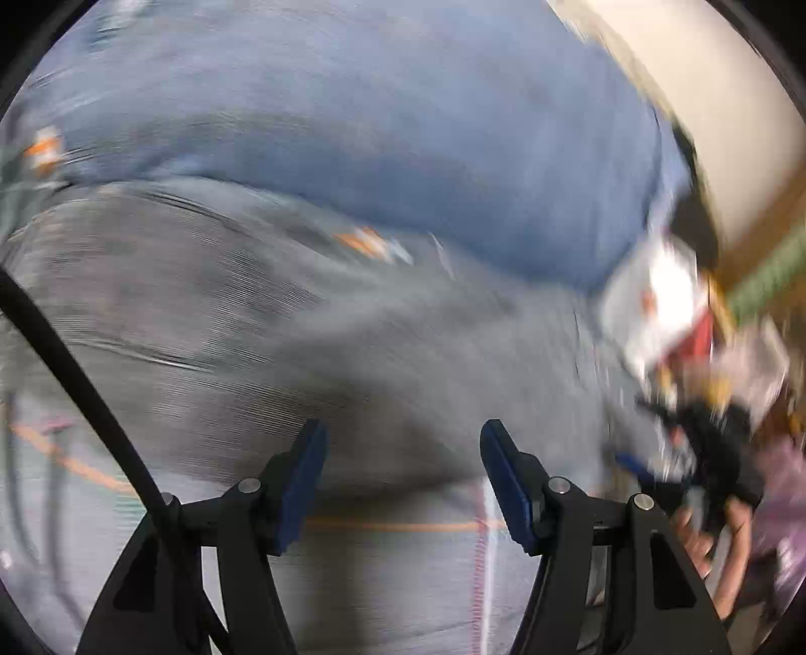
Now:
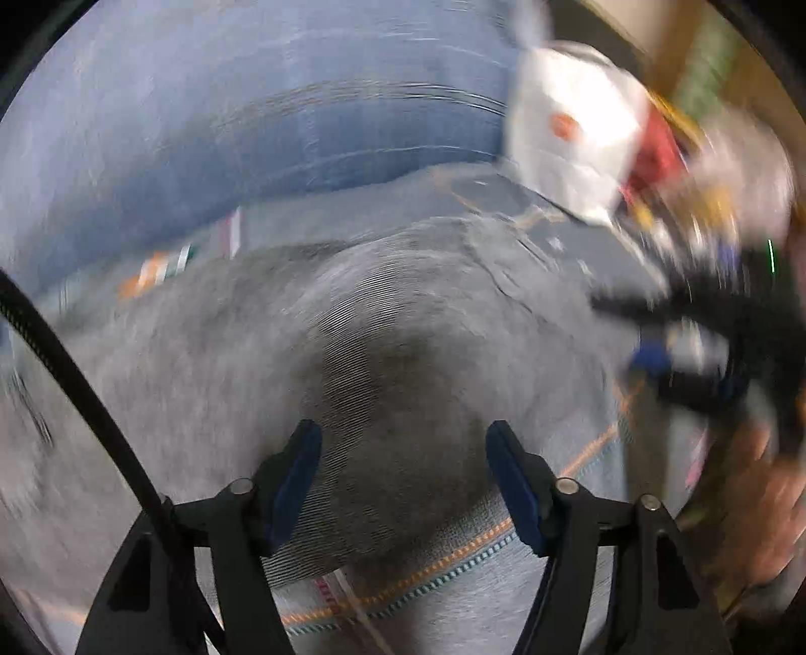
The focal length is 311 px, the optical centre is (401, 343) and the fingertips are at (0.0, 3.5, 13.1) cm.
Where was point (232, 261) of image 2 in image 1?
[454, 282]
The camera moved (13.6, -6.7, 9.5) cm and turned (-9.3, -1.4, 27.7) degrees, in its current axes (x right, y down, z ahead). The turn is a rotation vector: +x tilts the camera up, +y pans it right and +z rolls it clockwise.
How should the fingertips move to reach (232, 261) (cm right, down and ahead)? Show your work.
In image 1: (454, 282)
Lens distortion: too large to triangulate
Depth ≈ 20.9 cm
Right of the camera ≈ -13.0 cm
Down from the camera ≈ -6.4 cm
From the fingertips = (right, down, depth) - fingertips = (-13.0, -6.4, 20.9) - (0.0, 3.5, 13.1) = (-13.0, -9.9, 7.8) cm
Would the fingertips close on that exact spot? no
